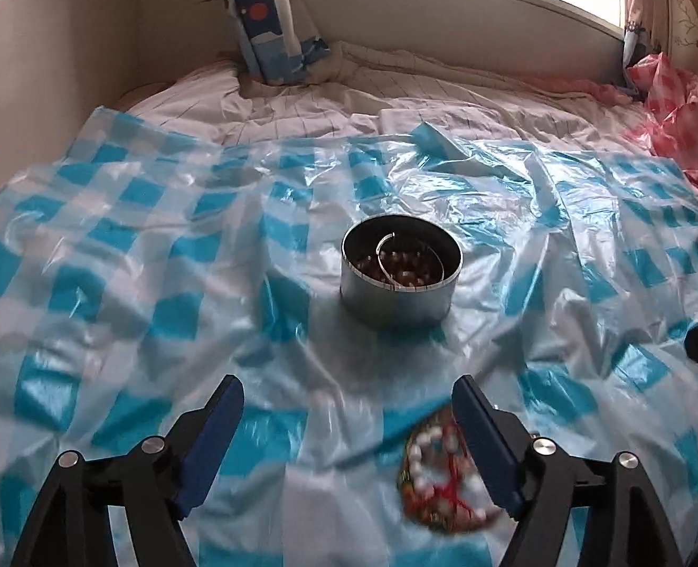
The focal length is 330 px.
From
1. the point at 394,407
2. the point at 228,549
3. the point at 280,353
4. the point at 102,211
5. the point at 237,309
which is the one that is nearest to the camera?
the point at 228,549

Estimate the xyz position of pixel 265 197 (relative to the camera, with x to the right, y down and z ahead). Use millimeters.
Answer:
(-101, -106, 380)

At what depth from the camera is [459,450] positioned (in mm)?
168

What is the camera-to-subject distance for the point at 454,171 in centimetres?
46.6

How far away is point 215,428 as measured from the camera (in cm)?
8.5

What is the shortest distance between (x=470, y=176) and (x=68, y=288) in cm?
53.3

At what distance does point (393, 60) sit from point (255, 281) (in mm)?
946

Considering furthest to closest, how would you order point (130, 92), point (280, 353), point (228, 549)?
1. point (130, 92)
2. point (280, 353)
3. point (228, 549)

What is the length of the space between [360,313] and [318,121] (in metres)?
0.514

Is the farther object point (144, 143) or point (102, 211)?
point (144, 143)

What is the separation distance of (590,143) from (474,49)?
0.538 m

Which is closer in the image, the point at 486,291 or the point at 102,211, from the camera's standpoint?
the point at 486,291

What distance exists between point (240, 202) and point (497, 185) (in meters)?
0.355

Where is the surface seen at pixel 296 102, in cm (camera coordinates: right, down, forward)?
(-12.8, -45.2, 71.8)

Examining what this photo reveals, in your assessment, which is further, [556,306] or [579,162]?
[579,162]

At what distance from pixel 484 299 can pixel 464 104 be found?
626mm

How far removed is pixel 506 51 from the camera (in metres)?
0.853

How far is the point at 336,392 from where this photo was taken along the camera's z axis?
8.30 inches

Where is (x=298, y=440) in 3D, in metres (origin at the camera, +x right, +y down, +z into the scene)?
(-0.032, 0.099, 0.188)

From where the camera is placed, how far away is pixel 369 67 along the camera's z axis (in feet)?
2.869

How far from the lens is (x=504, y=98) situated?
755 mm

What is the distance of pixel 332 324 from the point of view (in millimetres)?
254

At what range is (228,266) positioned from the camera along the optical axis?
307mm
